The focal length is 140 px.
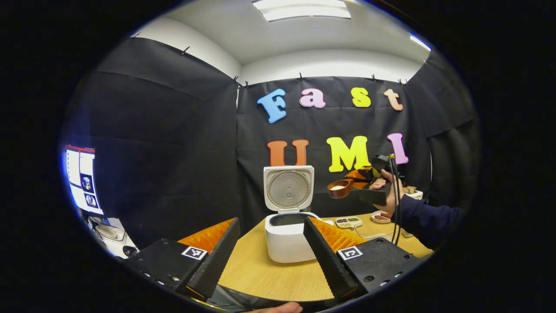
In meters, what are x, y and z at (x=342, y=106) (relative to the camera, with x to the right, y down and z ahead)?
(0.549, -0.492, 1.001)

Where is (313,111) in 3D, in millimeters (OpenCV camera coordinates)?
(295, -442, 1056)

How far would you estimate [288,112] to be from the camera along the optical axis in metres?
1.099

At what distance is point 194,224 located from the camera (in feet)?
2.159

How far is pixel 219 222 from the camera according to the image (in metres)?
0.813

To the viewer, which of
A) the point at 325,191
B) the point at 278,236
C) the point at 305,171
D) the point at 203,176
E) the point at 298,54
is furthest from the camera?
the point at 298,54

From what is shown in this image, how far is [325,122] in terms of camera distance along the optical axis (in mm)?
1024

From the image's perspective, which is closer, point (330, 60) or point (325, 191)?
point (325, 191)

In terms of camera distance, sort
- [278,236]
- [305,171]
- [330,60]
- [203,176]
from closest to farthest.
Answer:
[278,236], [305,171], [203,176], [330,60]

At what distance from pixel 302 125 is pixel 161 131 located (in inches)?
38.70

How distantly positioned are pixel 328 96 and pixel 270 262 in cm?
131.6

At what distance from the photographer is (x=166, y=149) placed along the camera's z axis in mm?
581

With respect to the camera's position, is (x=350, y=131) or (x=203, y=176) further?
(x=350, y=131)

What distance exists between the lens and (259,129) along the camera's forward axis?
112.4 centimetres

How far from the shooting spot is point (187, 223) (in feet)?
2.022

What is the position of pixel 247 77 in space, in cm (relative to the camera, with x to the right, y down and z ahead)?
(-44.6, -135.6, 170.0)

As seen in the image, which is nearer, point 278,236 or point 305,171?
point 278,236

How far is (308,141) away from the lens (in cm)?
103.6

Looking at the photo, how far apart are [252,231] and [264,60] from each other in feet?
8.093

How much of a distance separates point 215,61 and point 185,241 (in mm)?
2241

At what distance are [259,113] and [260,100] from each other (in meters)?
0.150

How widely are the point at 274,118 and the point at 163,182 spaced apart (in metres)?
0.972

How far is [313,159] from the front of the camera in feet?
3.301
